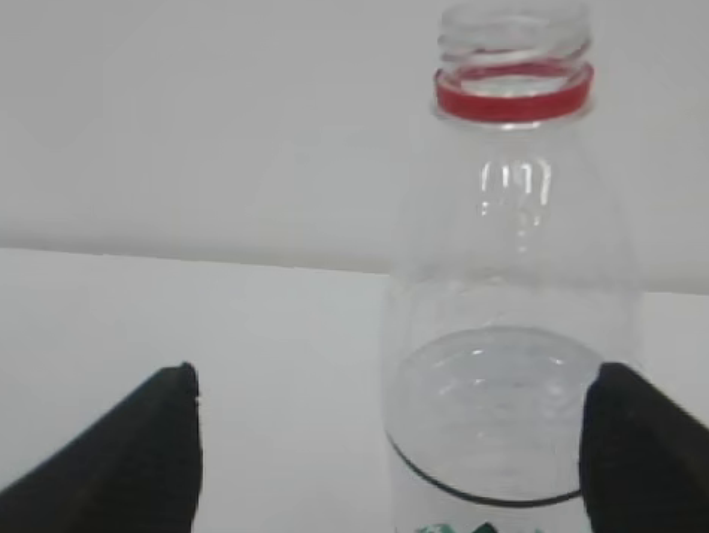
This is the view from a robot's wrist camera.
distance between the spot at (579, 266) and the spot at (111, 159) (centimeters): 31.8
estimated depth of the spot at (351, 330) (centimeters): 42.3
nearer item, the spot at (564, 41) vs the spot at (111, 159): spot at (564, 41)
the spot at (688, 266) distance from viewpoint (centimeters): 42.8
